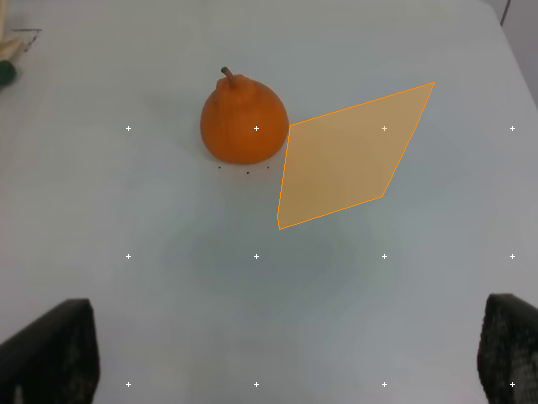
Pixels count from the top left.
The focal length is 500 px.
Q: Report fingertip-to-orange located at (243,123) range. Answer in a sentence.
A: The orange located at (243,123) is located 34.2 centimetres from the end effector's fingertips.
